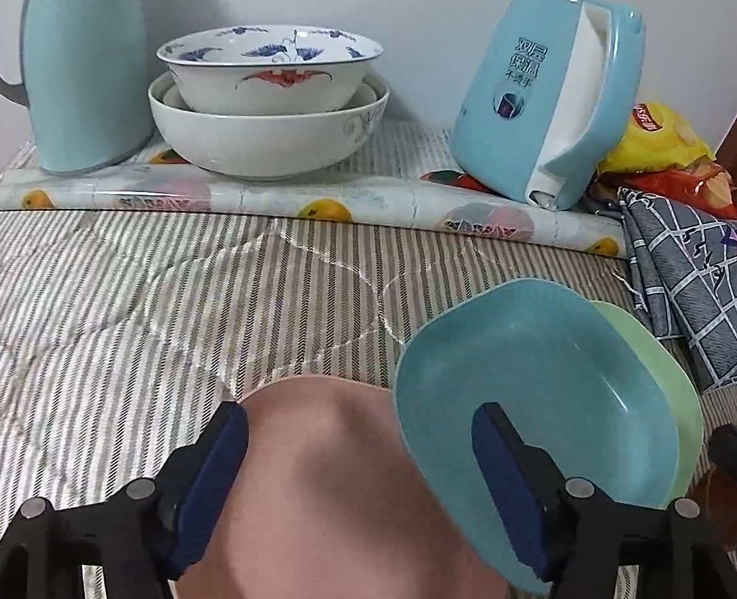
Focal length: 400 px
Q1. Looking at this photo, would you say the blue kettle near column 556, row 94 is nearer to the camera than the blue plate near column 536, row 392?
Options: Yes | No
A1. No

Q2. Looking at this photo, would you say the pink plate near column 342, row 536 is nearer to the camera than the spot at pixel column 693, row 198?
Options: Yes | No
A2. Yes

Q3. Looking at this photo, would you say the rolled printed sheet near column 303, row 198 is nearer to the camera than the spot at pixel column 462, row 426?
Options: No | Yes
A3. No

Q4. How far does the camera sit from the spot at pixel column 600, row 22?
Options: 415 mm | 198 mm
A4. 198 mm

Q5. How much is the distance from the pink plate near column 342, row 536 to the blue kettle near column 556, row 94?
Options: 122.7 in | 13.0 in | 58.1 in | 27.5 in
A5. 13.0 in

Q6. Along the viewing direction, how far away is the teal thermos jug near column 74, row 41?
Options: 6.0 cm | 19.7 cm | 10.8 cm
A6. 19.7 cm

